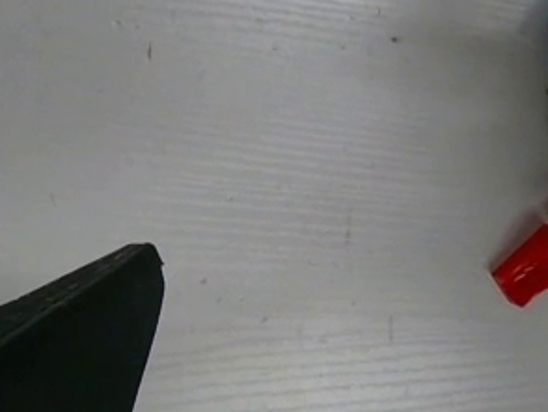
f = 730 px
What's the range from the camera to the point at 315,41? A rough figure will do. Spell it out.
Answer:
Twenty-five centimetres
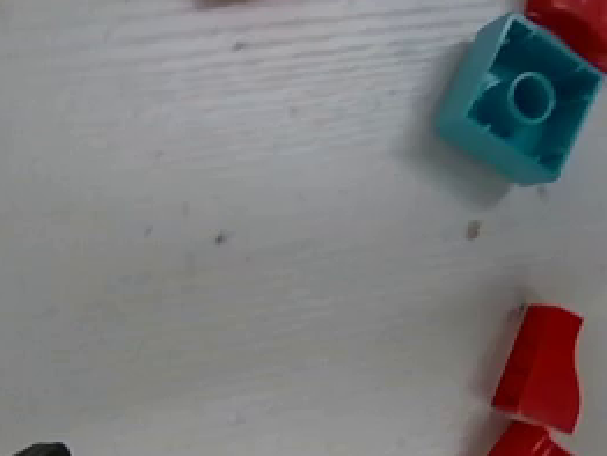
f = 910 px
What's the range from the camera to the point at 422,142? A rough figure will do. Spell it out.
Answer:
Twenty-five centimetres
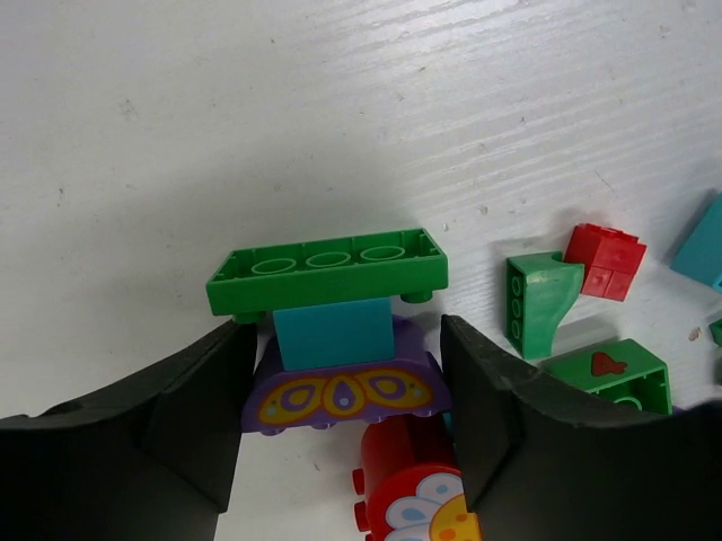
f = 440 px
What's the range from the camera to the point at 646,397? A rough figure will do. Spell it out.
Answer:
Fifteen centimetres
